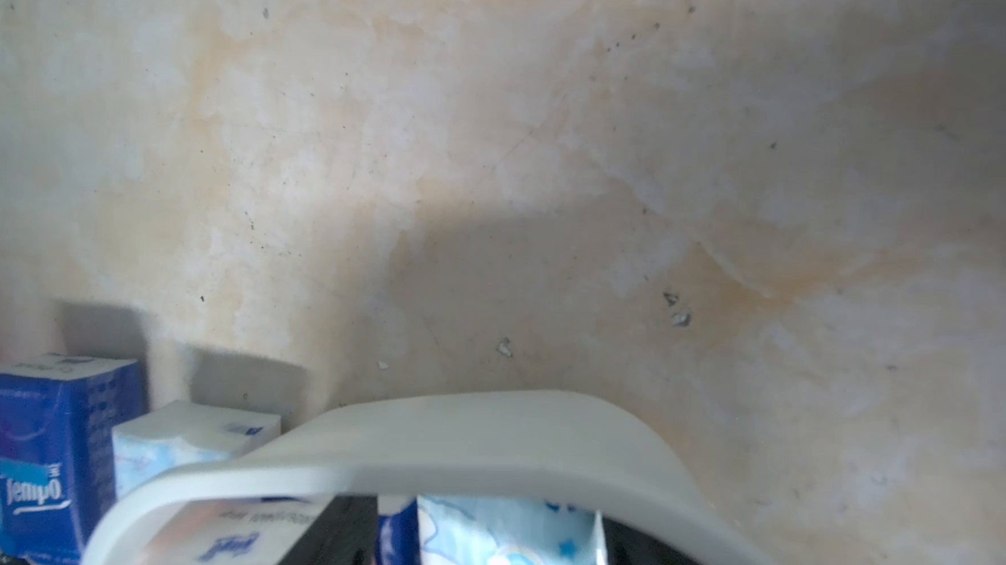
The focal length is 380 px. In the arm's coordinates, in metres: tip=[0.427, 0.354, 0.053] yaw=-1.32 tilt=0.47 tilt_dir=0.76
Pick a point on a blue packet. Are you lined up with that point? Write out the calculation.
Blue packet: pixel (53, 402)
Where the gripper would land: (499, 436)
Error right in the image ~ -0.155 m
Error up in the image ~ 0.008 m
Image right, in the arm's axes = (cos(yaw), sin(yaw)) = (cos(-1.32), sin(-1.32)) = (0.248, -0.969)
Image up, in the arm's axes = (-sin(yaw), cos(yaw)) = (0.969, 0.248)
Move = error right * image right + error up * image up = -0.155 * (0.248, -0.969) + 0.008 * (0.969, 0.248) = (-0.031, 0.152) m
Target = tip + move = (0.427, 0.354) + (-0.031, 0.152) = (0.396, 0.506) m
Distance to move = sqrt((-0.031)**2 + 0.152**2) = 0.155 m
Lined up (within 0.02 m)? 0.155 >= 0.02, so no
